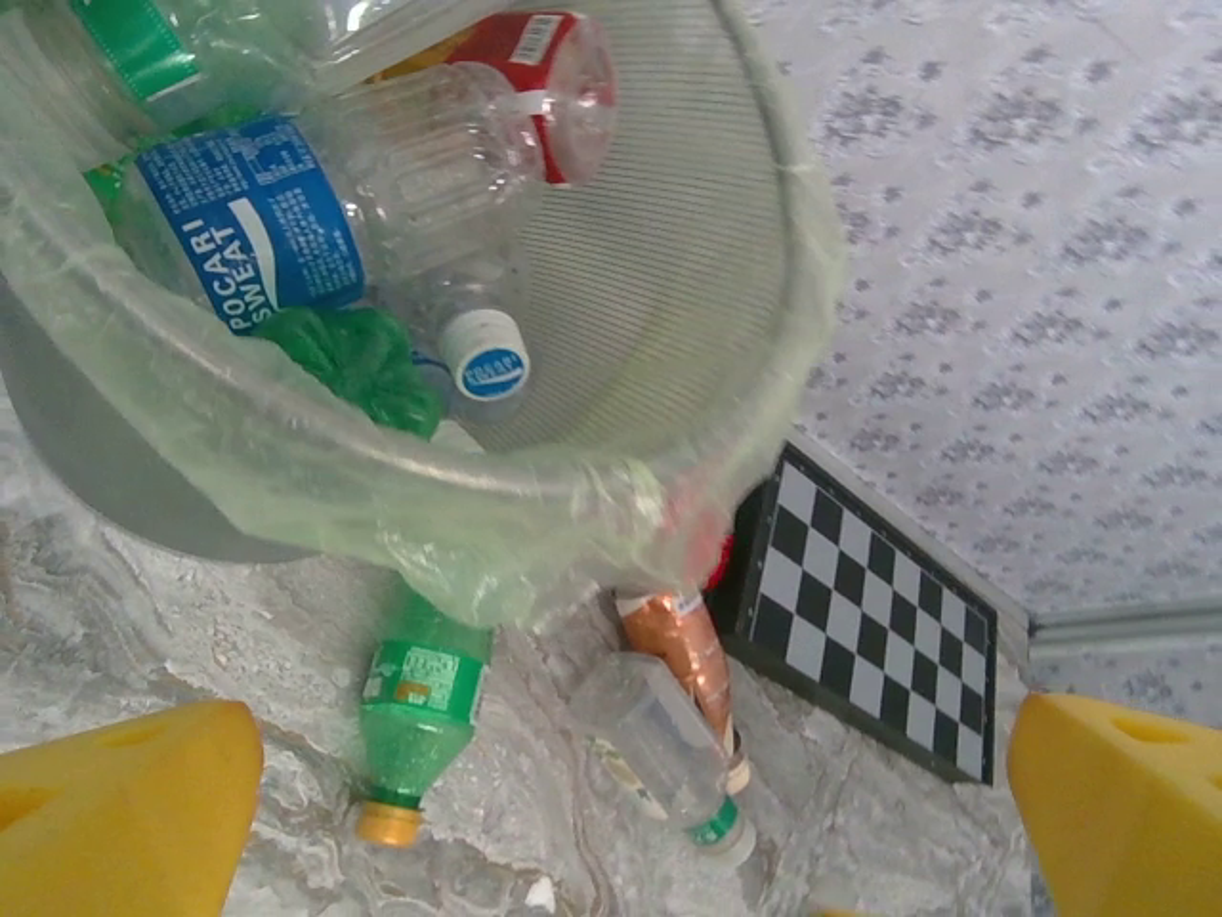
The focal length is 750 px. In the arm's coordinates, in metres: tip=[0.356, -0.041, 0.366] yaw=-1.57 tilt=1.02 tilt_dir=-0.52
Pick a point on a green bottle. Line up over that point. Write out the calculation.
Green bottle: at (426, 673)
Going straight down, the gripper lands at: (163, 753)
Gap right in the image ≈ 0.102 m
Gap up in the image ≈ 0.039 m
Image right, in the arm's axes = (cos(yaw), sin(yaw)) = (cos(-1.57), sin(-1.57)) = (0.001, -1.000)
Image up, in the arm's axes = (-sin(yaw), cos(yaw)) = (1.000, 0.001)
Move = gap right × image right + gap up × image up = 0.102 × (0.001, -1.000) + 0.039 × (1.000, 0.001) = (0.039, -0.102) m
New position = tip + move = (0.356, -0.041) + (0.039, -0.102) = (0.395, -0.143) m
Length of the move = √(0.039² + (-0.102)²) = 0.109 m
Lined up before moving (within 0.02 m)? 0.109 ≥ 0.02, so no
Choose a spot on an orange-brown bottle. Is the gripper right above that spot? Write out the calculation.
Orange-brown bottle: at (669, 625)
Going straight down, the gripper lands at: (163, 753)
Gap right in the image ≈ 0.264 m
Gap up in the image ≈ 0.081 m
Image right, in the arm's axes = (cos(yaw), sin(yaw)) = (cos(-1.57), sin(-1.57)) = (0.001, -1.000)
Image up, in the arm's axes = (-sin(yaw), cos(yaw)) = (1.000, 0.001)
Move = gap right × image right + gap up × image up = 0.264 × (0.001, -1.000) + 0.081 × (1.000, 0.001) = (0.081, -0.264) m
New position = tip + move = (0.356, -0.041) + (0.081, -0.264) = (0.437, -0.305) m
Length of the move = √(0.081² + (-0.264)²) = 0.276 m
Lined up (within 0.02 m)? 0.276 ≥ 0.02, so no
